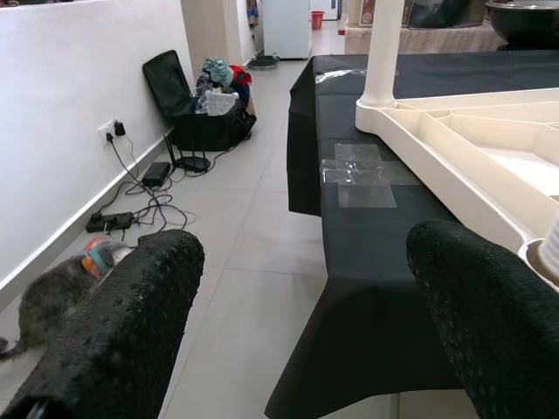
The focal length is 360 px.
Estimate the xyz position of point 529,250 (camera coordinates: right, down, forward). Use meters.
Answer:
(0.166, 0.029, 0.238)

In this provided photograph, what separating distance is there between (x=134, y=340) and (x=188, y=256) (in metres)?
0.030

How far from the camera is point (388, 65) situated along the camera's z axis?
1.532ft

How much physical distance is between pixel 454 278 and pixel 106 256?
3.708 feet

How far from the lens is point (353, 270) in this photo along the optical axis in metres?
0.279

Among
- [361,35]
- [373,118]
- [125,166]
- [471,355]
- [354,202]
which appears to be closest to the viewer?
[471,355]

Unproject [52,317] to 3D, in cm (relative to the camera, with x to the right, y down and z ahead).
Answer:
(-63.4, 30.5, 98.0)

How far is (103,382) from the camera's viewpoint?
0.201 feet

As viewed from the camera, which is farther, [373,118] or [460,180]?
[373,118]

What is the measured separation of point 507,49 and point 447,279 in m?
1.248

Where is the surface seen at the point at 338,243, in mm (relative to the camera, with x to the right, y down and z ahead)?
(49, 32, 307)

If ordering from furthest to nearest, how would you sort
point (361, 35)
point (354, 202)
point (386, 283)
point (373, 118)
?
point (361, 35) > point (373, 118) > point (354, 202) > point (386, 283)

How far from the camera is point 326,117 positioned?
1.875 feet

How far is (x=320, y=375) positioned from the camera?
28.0cm

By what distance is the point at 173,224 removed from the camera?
148.4cm

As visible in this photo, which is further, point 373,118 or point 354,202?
point 373,118

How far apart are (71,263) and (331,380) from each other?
39.05 inches

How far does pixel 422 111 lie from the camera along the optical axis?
0.474 metres

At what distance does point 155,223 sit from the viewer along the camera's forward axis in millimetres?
1490

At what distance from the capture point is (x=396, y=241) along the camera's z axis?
306mm

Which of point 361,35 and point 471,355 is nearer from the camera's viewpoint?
point 471,355

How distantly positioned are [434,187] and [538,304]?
0.327m
